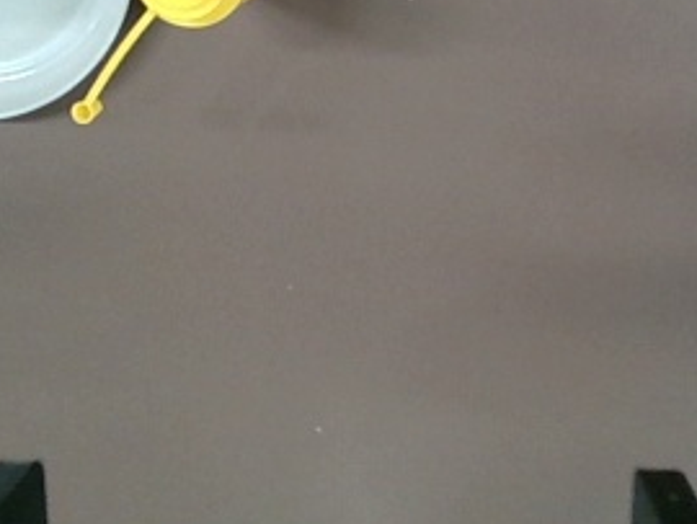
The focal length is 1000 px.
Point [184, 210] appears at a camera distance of 59 centimetres.
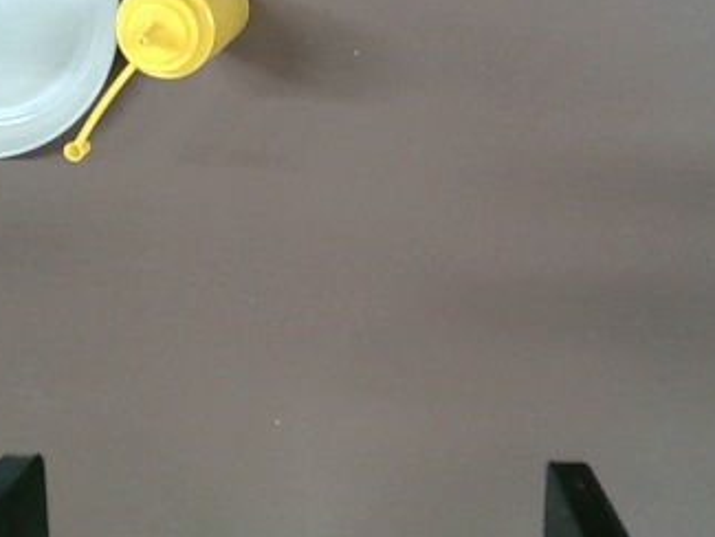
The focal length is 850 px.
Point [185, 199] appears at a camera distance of 57 centimetres.
